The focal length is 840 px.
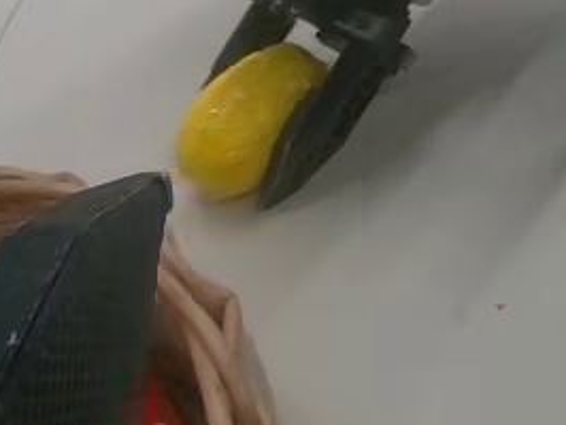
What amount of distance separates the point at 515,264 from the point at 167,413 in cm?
15.1

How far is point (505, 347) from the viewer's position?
0.283 m

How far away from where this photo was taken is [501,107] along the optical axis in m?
0.352

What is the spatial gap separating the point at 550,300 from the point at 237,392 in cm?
15.1

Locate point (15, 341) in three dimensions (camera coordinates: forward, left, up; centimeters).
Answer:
(6.6, 2.0, -1.0)

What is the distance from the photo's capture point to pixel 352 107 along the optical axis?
0.328 m

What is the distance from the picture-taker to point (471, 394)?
0.901ft

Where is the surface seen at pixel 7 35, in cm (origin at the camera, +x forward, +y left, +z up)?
(45.7, 14.7, 9.6)

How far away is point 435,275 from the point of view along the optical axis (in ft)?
1.006

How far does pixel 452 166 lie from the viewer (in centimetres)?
33.7

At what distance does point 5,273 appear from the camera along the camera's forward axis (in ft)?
0.244

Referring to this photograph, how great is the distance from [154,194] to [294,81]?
242 millimetres

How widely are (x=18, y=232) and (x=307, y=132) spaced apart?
24.9 centimetres

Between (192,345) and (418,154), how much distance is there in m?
0.180

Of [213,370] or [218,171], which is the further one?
[218,171]

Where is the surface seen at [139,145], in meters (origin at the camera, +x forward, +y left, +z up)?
(0.378, 0.063, 0.030)

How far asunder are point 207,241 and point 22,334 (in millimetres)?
270

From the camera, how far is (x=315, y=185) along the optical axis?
1.129ft

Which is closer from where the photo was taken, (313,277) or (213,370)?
(213,370)

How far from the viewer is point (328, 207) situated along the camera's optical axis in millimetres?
336
